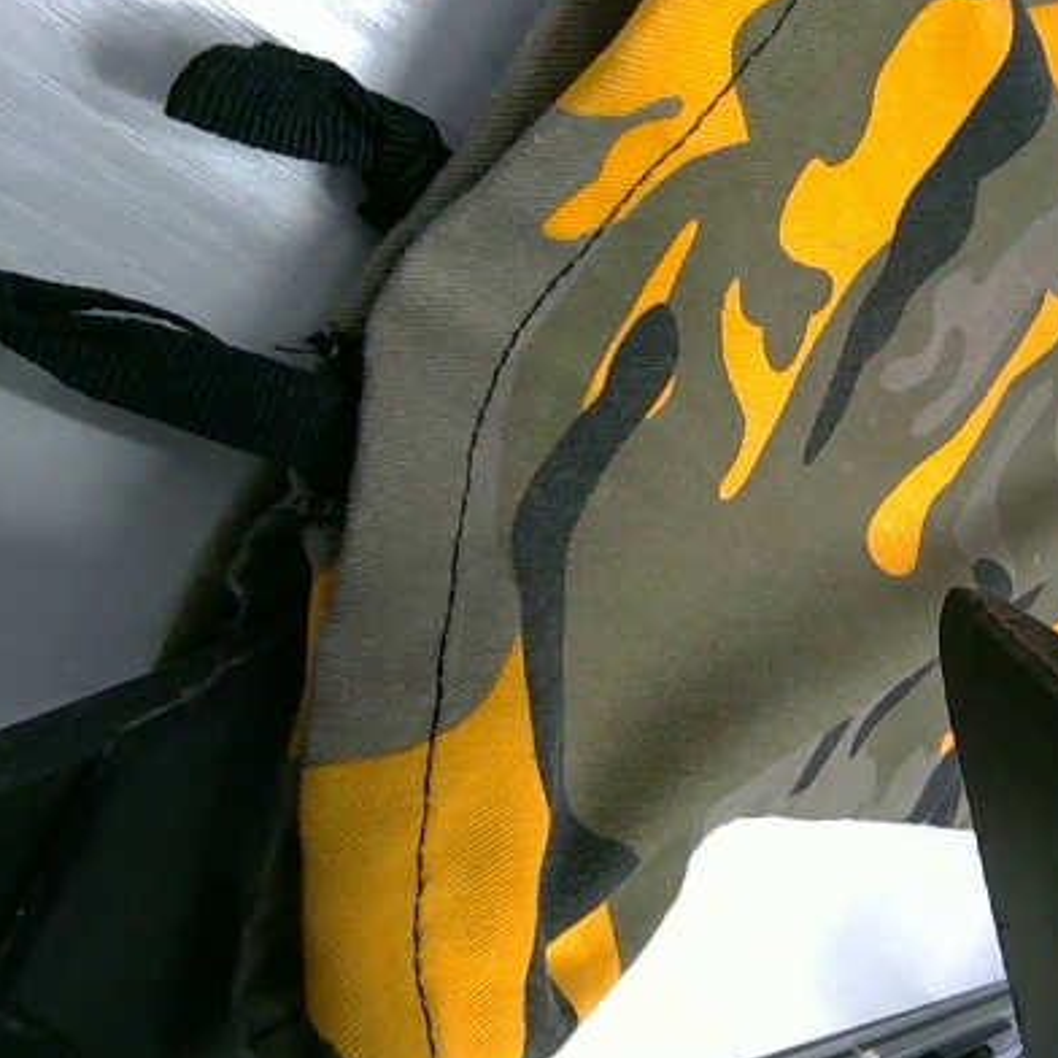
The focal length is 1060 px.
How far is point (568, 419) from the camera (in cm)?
14.4
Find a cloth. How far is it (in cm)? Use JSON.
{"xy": [800, 319], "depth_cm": 18.0}
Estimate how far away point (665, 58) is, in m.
0.120
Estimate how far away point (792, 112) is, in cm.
14.5
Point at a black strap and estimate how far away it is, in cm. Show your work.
Location: (271, 98)
Edge pixels: (292, 155), (338, 69)
Size in the image = √((338 - 292)² + (155 - 69)²) = 98 px
True size ≈ 1.0 cm
Depth = focal length · true size / size in the image = 1060 · 1.0 / 98 = 10.8 cm
